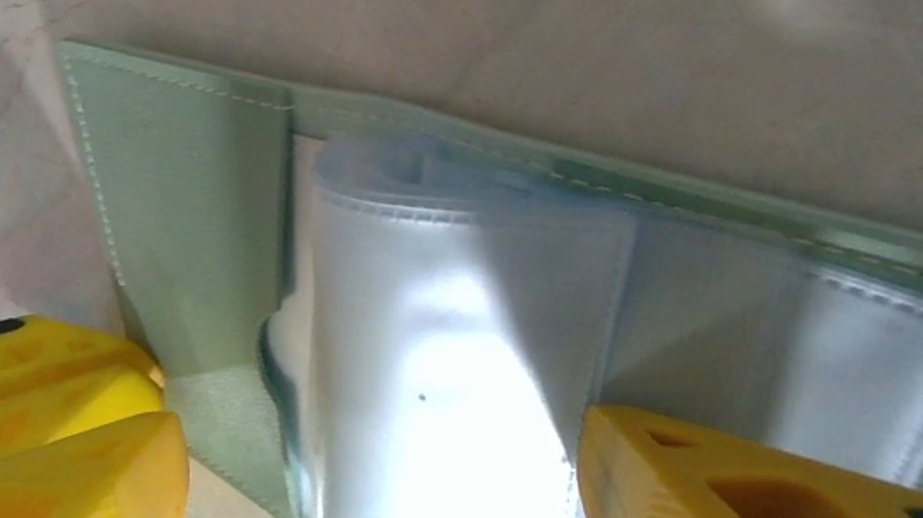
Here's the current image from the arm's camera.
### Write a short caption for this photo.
Open green holder with clear plastic sleeves

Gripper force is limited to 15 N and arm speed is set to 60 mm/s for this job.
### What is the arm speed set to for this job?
The arm speed is set to 60 mm/s.

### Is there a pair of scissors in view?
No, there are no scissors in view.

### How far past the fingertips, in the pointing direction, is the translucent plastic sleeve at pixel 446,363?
roughly 0.3 inches

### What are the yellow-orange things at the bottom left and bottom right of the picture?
The gripper's fingers

